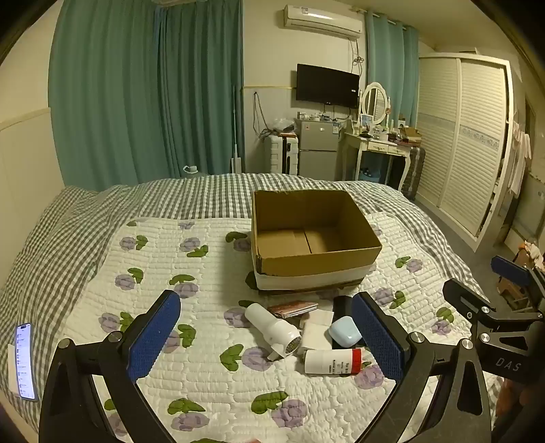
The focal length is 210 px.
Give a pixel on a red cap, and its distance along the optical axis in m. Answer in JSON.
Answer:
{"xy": [356, 361], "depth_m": 0.214}

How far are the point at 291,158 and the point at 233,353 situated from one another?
1.896 meters

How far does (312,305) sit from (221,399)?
198 millimetres

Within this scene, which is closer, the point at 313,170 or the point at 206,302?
the point at 206,302

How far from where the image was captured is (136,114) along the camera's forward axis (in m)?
1.322

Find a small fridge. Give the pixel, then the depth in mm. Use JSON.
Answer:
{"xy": [318, 150], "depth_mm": 1917}

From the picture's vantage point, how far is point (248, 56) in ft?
5.371

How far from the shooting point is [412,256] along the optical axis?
403mm

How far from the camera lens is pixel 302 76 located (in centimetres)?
172.4

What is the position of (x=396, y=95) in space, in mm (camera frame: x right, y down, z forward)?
(1639, -1702, 1782)

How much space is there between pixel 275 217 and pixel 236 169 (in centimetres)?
204.4

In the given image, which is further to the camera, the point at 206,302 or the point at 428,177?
the point at 428,177

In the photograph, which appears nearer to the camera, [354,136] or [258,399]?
[258,399]

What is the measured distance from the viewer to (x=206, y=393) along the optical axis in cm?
20.4

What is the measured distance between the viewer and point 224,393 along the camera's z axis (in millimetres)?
205

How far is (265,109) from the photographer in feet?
6.512

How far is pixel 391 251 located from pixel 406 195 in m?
2.344

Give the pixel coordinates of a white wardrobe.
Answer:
[463,143]

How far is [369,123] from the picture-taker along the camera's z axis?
194.1 centimetres

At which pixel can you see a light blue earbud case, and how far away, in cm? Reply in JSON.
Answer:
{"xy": [344, 331], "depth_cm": 26.7}

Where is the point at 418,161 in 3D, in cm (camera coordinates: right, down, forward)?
(184.4, -85.6, 190.4)

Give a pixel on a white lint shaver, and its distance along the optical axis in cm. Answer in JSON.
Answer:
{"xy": [273, 329], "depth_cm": 27.1}

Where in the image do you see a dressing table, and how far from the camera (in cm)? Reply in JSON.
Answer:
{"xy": [377, 147], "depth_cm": 181.1}
